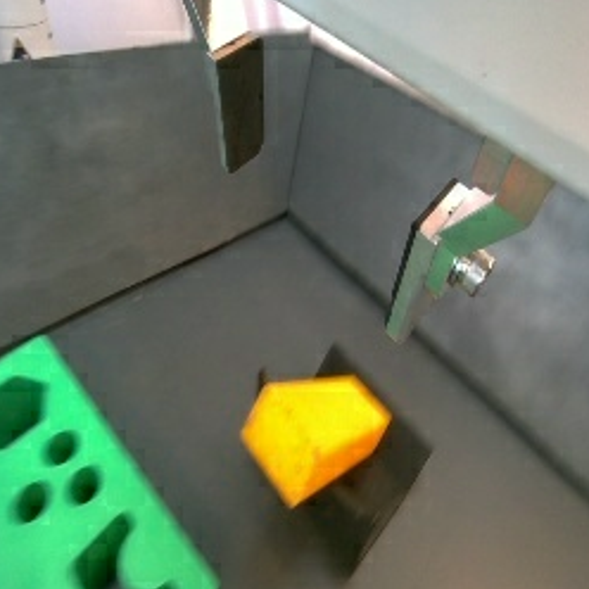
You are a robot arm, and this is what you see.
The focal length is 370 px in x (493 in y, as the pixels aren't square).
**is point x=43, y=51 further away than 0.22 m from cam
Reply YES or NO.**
YES

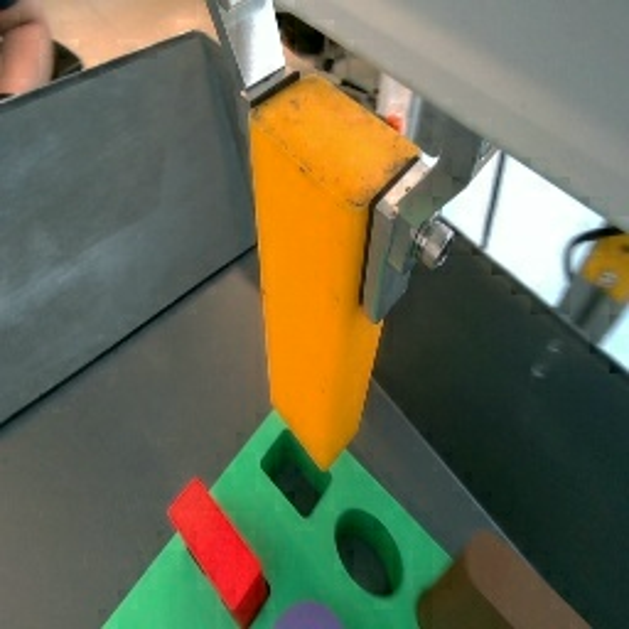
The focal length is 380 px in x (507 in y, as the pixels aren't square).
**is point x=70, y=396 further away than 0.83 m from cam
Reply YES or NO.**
NO

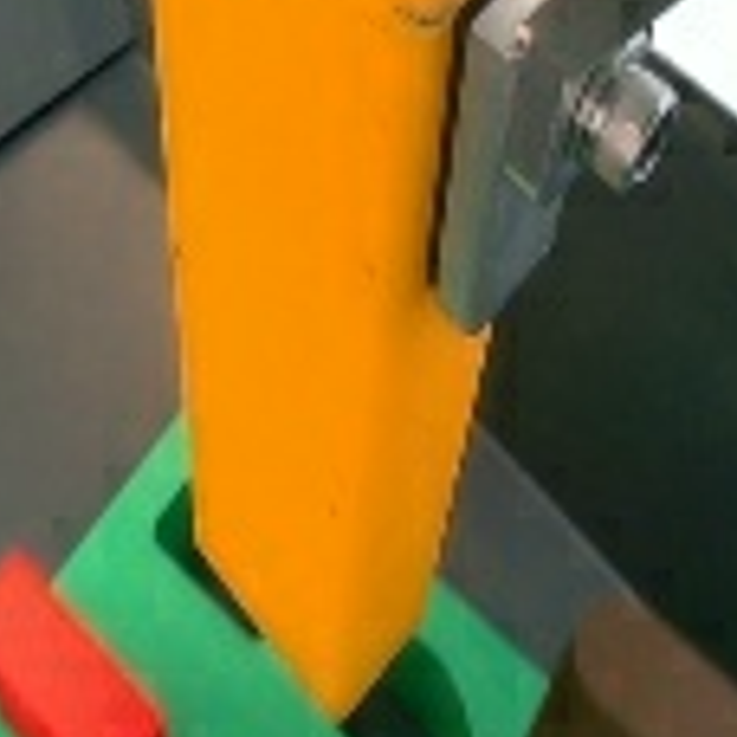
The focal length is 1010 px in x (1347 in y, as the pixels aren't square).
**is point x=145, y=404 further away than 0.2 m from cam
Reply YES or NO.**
YES

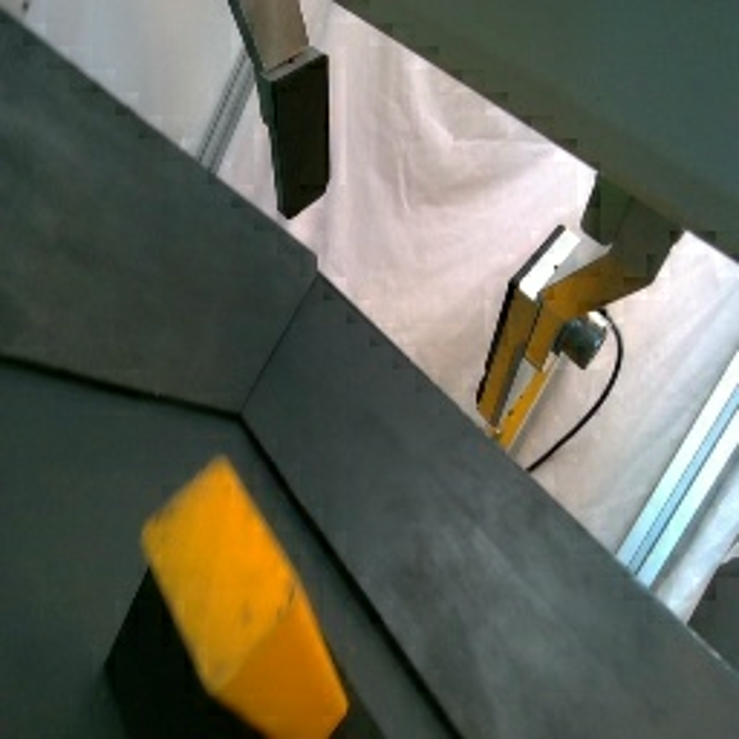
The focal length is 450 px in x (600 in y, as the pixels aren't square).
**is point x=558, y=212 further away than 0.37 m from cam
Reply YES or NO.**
YES

